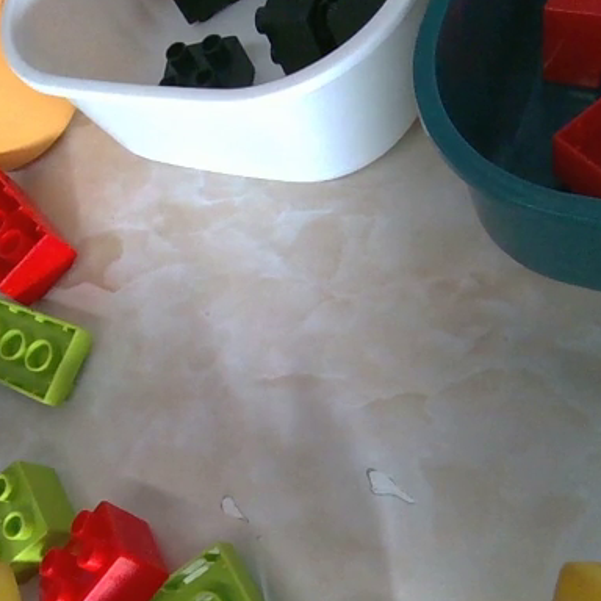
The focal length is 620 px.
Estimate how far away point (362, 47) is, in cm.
16.3
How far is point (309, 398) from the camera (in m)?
0.209
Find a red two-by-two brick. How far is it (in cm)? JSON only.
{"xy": [100, 581], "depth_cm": 18.1}
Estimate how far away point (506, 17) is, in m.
0.193
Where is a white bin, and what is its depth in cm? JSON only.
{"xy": [86, 41], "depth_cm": 25.7}
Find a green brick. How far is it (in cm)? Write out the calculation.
Location: (30, 351)
Opposite edges: (3, 382), (34, 311)
Size in the image = sqrt((34 - 3)^2 + (382 - 311)^2) = 77 px
True size: about 3.1 cm
Distance from the camera = focal length * true size / size in the image = 620 * 3.1 / 77 = 25.0 cm
